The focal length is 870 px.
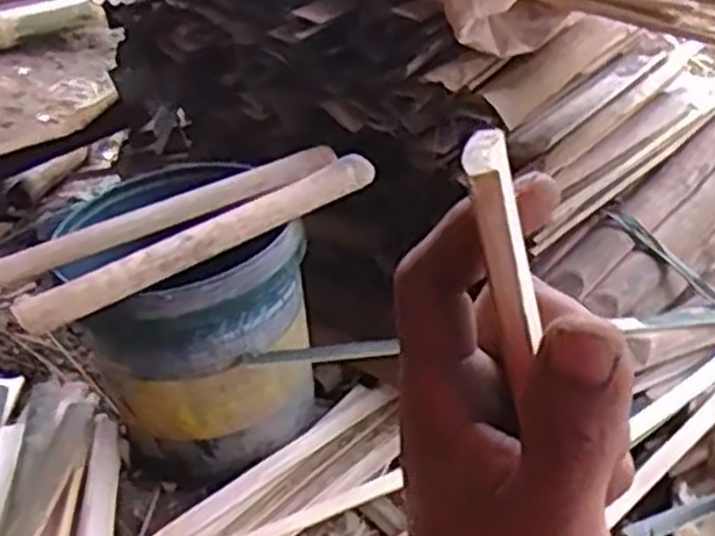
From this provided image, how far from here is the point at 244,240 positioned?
3.265 feet

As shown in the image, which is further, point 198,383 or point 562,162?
point 562,162

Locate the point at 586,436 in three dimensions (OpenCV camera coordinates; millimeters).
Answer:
(53, 39, 208)

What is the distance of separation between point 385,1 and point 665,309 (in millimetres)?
590

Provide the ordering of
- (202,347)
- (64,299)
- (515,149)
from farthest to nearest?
(515,149) → (202,347) → (64,299)

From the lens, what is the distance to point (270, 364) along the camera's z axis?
1027mm

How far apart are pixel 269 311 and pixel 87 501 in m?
0.313

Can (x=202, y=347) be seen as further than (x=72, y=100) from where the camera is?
No

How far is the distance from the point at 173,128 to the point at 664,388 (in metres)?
1.042

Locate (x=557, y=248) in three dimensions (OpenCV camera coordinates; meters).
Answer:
(0.274, -0.028, 1.210)

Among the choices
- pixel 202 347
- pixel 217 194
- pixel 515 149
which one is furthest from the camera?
pixel 515 149

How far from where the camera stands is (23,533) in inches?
37.43

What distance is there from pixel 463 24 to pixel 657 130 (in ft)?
1.298

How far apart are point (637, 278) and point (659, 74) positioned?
0.398 m

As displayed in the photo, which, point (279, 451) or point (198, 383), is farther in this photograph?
point (279, 451)

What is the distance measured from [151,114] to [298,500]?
0.894 meters

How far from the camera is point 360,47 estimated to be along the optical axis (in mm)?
1326

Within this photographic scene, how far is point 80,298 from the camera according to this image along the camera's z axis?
34.25 inches

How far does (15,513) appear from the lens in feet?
3.260

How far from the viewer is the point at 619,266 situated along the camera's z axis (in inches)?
47.73

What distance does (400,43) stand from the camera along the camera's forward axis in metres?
1.231

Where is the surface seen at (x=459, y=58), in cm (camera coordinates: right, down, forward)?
(14.0, -28.7, 118.9)

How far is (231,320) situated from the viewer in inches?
38.15
